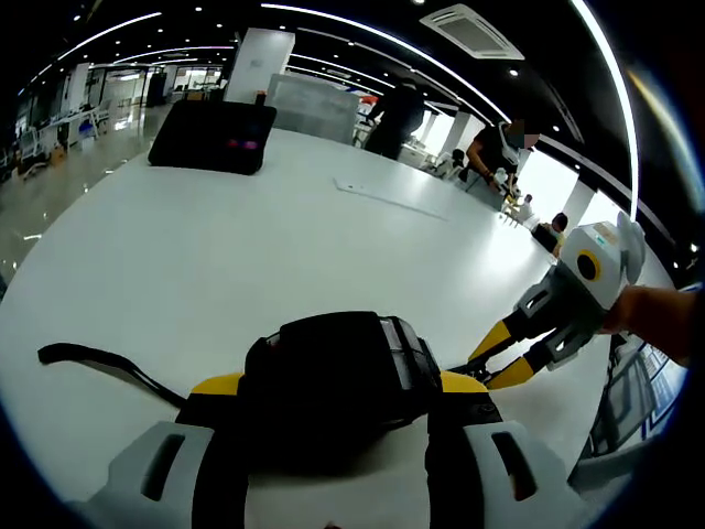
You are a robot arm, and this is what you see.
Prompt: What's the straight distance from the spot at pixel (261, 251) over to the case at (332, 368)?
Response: 7.4 in

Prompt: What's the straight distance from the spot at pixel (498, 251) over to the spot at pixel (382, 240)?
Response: 16.9 in

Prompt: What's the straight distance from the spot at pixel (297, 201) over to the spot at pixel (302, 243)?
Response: 4.4 in

